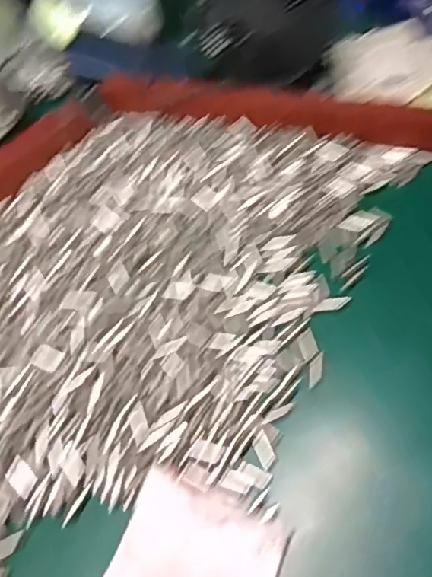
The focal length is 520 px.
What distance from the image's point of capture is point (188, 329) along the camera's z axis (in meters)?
0.380

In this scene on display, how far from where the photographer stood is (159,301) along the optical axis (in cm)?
38.3

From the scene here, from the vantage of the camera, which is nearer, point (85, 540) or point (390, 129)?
point (85, 540)

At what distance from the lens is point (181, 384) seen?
35.0 cm

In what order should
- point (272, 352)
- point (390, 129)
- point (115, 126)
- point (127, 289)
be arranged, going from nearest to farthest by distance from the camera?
point (272, 352), point (127, 289), point (390, 129), point (115, 126)

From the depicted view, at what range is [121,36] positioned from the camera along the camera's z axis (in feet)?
1.877

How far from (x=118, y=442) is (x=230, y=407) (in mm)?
75

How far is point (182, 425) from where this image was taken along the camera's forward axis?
1.078ft

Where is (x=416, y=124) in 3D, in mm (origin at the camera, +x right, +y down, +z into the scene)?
(176, -143, 452)

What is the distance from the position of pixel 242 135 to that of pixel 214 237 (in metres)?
0.125

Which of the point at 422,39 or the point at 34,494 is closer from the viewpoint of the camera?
the point at 34,494

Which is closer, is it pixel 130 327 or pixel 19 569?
pixel 19 569

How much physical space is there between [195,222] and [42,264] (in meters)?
0.126

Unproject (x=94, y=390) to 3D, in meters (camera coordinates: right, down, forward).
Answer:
(-0.081, 0.068, 0.350)

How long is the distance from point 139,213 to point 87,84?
8.29 inches

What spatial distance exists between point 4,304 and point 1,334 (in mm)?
31

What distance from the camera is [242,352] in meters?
0.362

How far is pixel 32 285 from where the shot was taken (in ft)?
1.366

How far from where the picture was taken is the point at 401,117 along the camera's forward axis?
0.455 meters

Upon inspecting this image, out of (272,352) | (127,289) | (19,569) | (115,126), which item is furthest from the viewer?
(115,126)

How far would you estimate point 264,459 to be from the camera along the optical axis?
318 mm

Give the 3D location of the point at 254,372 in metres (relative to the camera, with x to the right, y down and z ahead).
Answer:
(0.026, 0.058, 0.352)

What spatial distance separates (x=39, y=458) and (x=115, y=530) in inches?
2.66
